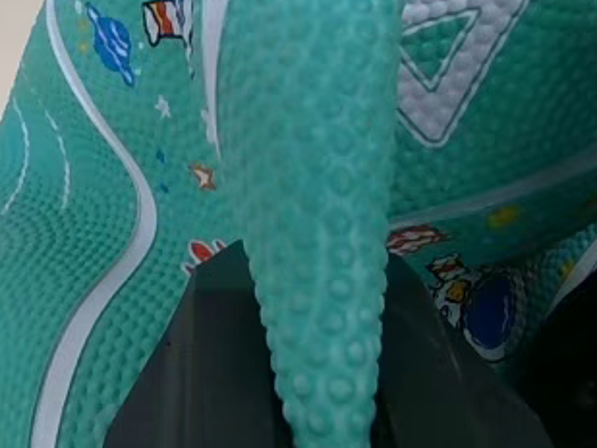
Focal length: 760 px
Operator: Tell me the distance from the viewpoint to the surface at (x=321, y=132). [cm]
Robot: 6.3
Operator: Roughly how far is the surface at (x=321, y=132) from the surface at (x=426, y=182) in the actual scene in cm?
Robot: 5.1
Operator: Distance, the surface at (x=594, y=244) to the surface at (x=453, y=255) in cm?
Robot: 3.0
